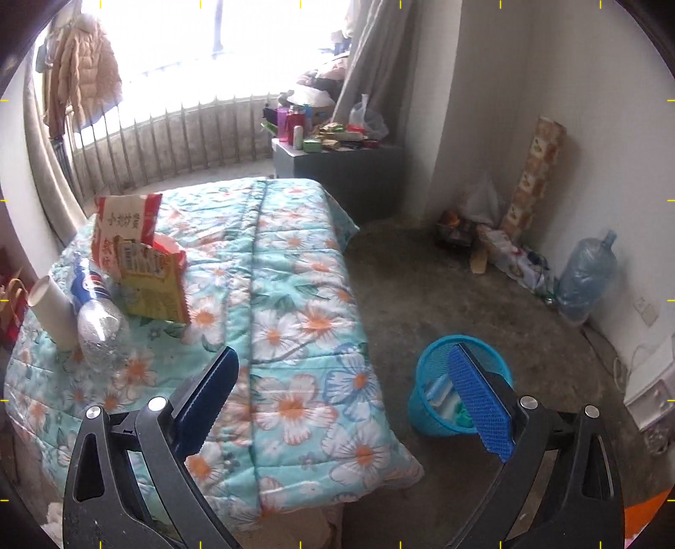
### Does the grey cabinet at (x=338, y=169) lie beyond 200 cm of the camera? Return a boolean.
False

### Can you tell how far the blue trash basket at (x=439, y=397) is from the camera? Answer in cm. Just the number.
58.3

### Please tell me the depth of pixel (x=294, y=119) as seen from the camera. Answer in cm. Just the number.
96.2

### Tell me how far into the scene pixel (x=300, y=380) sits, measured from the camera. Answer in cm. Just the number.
22.4

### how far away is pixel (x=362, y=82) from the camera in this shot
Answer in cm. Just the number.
105.4

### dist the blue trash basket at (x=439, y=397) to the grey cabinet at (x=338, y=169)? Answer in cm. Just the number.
92.7

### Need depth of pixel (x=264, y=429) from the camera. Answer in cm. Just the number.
18.5

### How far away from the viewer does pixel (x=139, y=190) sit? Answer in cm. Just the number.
162.6

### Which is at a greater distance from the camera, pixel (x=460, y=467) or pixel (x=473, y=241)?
pixel (x=473, y=241)

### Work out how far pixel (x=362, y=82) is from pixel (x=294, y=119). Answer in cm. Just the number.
44.7

